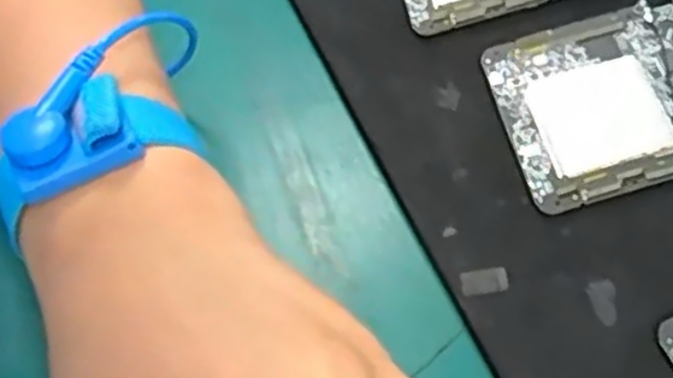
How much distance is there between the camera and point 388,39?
0.323 m

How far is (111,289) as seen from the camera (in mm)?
218

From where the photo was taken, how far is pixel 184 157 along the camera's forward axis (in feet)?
0.784

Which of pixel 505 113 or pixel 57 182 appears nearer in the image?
pixel 57 182

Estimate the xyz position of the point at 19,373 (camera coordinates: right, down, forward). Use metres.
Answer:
(-0.097, 0.056, 0.276)

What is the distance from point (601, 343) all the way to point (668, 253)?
37 mm

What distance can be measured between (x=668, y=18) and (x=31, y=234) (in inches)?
8.76

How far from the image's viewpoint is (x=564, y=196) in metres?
0.266

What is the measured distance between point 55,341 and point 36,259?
2.3 centimetres

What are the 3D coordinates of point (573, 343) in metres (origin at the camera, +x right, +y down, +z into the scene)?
(0.071, 0.046, 0.246)

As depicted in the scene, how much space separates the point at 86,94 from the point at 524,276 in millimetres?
141

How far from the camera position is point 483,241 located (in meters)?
0.269

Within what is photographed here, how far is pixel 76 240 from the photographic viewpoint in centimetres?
22.6

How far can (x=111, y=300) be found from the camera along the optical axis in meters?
0.217

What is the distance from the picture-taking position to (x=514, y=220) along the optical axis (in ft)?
0.884

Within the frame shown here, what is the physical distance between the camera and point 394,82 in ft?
1.027

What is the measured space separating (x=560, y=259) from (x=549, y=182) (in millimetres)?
26

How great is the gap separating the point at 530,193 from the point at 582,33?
6.9 centimetres

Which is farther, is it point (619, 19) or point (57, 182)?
point (619, 19)

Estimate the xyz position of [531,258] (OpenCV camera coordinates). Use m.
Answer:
(0.063, 0.022, 0.262)
